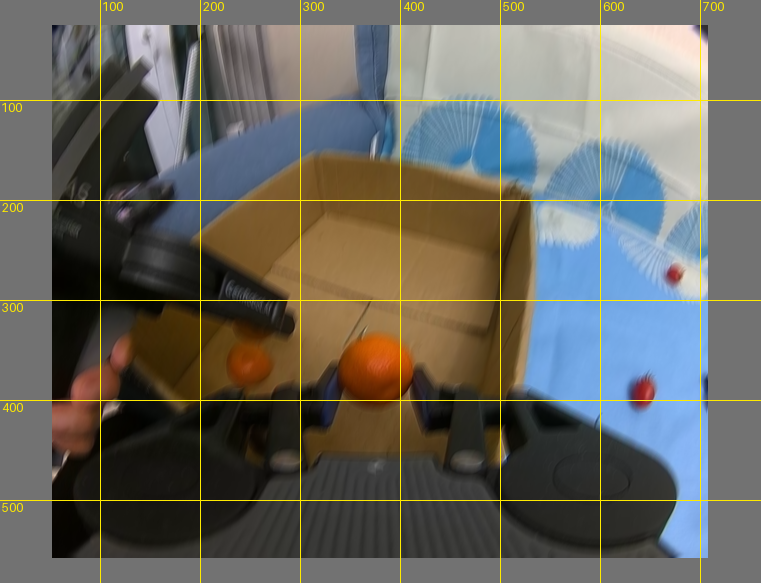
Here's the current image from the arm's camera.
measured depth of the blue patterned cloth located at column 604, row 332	311 mm
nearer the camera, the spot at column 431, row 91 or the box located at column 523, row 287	the box located at column 523, row 287
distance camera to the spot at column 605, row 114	363 mm
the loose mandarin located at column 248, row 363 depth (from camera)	240 mm
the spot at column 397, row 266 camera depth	365 mm
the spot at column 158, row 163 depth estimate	777 mm
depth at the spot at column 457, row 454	60 mm
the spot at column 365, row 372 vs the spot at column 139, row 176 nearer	the spot at column 365, row 372
